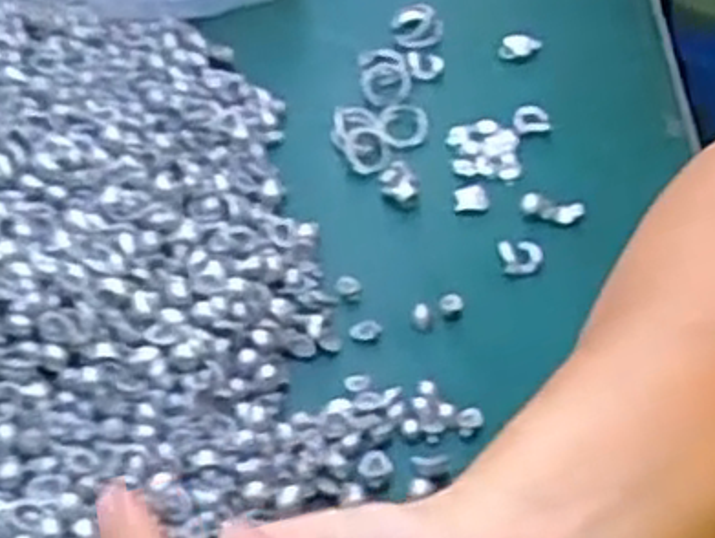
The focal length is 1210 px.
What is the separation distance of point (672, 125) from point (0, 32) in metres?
0.293

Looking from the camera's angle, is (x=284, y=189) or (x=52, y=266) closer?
(x=52, y=266)

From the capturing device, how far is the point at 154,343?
0.441 meters

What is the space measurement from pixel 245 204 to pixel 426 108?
9.5 cm

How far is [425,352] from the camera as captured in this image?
45.9 cm

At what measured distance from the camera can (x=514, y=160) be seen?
517 mm

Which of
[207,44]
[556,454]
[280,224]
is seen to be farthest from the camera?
[207,44]

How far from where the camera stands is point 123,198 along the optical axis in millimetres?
475

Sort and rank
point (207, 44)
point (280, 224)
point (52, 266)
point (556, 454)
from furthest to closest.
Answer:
point (207, 44), point (280, 224), point (52, 266), point (556, 454)

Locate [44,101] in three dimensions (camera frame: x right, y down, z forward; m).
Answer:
(-0.128, -0.068, 0.490)

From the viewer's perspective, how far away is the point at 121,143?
49.0cm

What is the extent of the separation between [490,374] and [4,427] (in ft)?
0.575

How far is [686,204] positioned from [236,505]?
0.181m

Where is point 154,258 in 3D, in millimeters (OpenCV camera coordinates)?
(-78, -4, 467)

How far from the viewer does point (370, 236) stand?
49.6 cm

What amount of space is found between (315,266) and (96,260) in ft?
0.283

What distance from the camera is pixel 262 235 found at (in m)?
0.489

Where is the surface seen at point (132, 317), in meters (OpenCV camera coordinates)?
(-0.083, 0.018, 0.445)

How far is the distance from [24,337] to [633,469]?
0.225 m

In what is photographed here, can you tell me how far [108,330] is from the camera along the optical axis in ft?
1.451

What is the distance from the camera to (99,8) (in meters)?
0.547

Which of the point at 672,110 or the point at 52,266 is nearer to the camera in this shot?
the point at 52,266

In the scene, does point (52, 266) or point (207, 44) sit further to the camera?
point (207, 44)
